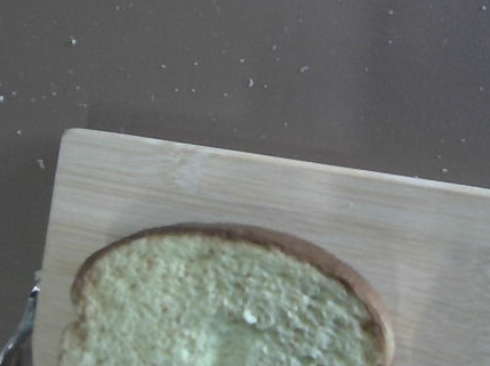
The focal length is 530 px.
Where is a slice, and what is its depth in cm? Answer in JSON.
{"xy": [213, 333], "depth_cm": 16.0}
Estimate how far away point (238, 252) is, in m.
0.159
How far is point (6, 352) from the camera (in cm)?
20.9
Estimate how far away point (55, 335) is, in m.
0.192
